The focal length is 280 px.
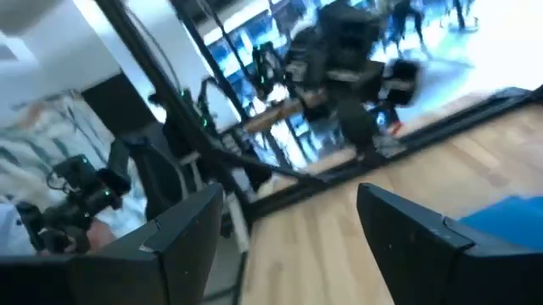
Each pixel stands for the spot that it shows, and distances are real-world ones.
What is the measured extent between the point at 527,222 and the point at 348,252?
0.255 m

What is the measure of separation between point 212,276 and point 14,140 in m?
1.438

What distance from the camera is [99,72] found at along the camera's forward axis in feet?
5.394

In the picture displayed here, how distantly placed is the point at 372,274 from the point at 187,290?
1.413ft

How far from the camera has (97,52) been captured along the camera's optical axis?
1.615m

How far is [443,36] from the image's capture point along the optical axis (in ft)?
10.288

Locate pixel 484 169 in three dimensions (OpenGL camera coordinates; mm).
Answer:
(385, -30, -492)

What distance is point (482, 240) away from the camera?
62 millimetres

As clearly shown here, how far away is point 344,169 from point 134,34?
0.564m

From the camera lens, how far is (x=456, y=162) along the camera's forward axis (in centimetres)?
54.0

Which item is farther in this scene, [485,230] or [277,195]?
[277,195]

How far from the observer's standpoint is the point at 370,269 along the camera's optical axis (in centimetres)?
43.8

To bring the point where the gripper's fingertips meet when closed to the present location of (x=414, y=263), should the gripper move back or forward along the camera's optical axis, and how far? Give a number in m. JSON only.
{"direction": "back", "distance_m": 0.037}

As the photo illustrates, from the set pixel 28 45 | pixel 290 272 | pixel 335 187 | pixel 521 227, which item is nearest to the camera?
pixel 521 227

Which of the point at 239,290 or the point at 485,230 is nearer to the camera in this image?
the point at 485,230

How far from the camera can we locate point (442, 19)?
307.2 centimetres

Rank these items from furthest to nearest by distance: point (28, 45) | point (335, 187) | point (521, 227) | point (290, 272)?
point (28, 45)
point (335, 187)
point (290, 272)
point (521, 227)

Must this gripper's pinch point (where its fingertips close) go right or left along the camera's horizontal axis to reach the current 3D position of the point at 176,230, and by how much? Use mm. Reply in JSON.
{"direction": "left", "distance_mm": 34}

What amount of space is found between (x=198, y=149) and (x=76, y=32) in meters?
1.463

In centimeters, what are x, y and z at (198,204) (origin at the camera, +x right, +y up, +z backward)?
(-2.2, -1.6, -8.5)

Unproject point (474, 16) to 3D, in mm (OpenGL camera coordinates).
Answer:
(2190, 1476, -2938)

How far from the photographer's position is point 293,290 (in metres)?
0.475

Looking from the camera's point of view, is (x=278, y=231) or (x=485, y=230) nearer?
(x=485, y=230)

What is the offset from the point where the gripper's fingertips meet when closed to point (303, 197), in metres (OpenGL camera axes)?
(0.070, -0.094, -0.586)

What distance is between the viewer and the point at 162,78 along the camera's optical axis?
601 mm

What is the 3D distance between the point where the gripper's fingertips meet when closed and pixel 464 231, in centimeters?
5.6

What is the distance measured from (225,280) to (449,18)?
3711mm
